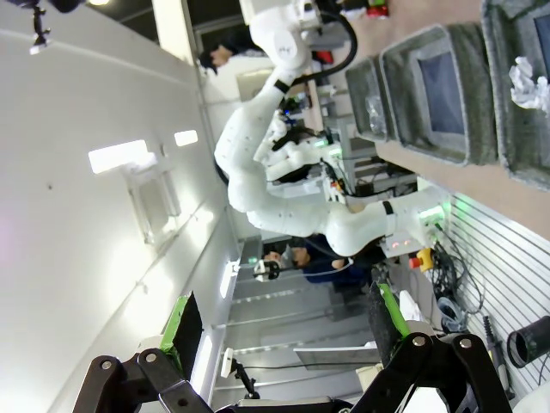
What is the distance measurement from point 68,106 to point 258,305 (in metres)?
3.792

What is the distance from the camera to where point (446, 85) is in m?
0.498

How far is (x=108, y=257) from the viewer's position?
230.1cm

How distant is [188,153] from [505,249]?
485.6cm

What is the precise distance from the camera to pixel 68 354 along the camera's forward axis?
4.958ft

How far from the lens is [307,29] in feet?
2.275

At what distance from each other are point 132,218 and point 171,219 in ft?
3.303

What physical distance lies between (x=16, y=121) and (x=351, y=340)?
4.155 meters

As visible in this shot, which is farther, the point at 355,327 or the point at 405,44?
the point at 355,327

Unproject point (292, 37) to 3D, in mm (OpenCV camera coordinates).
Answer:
(51, -440, 702)

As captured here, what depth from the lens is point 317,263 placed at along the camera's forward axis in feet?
9.308

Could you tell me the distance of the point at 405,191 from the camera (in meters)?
2.677

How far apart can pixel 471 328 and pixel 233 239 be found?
5503 mm

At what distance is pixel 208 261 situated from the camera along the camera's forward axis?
4.607m

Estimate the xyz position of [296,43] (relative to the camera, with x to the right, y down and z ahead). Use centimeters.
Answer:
(6.2, -42.9, 71.4)

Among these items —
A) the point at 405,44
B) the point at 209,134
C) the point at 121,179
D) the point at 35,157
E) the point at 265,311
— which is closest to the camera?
the point at 405,44

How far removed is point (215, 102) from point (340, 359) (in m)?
5.606

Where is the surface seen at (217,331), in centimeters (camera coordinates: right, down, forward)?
(-75.3, 163.2, 409.9)

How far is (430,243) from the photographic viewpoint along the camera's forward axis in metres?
0.956

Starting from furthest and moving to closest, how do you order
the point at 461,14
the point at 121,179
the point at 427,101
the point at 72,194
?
the point at 121,179, the point at 72,194, the point at 427,101, the point at 461,14

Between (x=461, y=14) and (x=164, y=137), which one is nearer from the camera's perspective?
(x=461, y=14)

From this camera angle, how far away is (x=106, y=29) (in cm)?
284.4

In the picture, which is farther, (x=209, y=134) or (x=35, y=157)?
(x=209, y=134)
